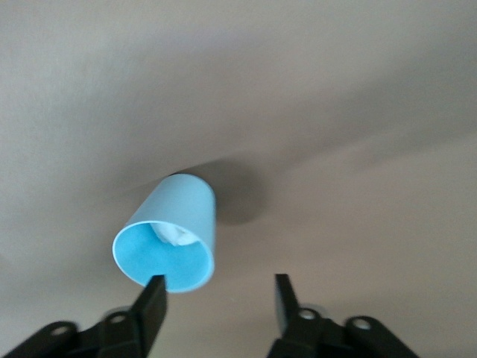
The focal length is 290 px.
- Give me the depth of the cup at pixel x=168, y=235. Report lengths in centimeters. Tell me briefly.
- Looking through the camera, the cup at pixel x=168, y=235 is about 25.9 cm away.
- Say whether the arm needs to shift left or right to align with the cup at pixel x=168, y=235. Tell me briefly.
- To grasp the cup at pixel x=168, y=235, the jaws have to slide left.
